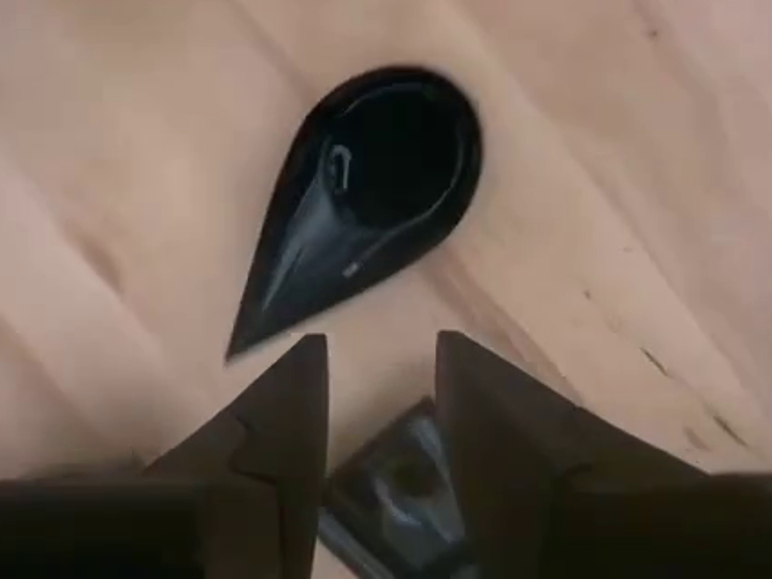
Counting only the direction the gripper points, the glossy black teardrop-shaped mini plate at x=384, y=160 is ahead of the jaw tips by 6.7 centimeters.
